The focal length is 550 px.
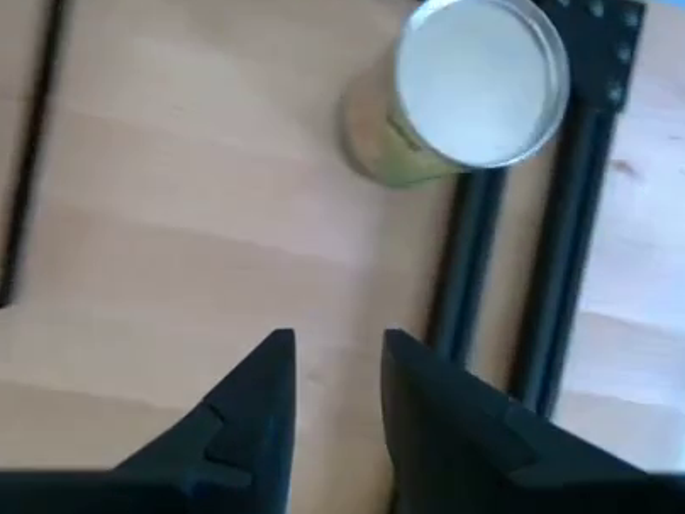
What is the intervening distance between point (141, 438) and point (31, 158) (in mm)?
155

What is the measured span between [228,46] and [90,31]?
0.070 m

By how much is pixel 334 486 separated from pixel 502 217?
174mm

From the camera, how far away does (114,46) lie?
0.886ft

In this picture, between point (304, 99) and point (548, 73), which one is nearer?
point (548, 73)

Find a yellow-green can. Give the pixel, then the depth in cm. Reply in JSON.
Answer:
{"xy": [478, 82], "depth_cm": 22.1}

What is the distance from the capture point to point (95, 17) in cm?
26.8

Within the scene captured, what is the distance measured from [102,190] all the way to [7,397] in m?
0.116

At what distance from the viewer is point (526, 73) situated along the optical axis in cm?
22.5

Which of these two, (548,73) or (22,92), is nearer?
(548,73)

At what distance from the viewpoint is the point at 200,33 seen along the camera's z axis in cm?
27.9

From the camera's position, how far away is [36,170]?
10.34 inches

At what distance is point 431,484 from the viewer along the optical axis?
0.086m

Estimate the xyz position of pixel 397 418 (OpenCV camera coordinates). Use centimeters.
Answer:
(1.0, 2.9, 10.0)

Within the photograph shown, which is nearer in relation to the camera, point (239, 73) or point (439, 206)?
point (239, 73)

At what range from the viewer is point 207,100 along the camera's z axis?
0.922 ft

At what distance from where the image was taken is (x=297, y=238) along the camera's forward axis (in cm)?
29.3

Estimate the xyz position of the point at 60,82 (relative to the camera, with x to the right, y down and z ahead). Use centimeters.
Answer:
(-14.3, -8.9, 26.4)
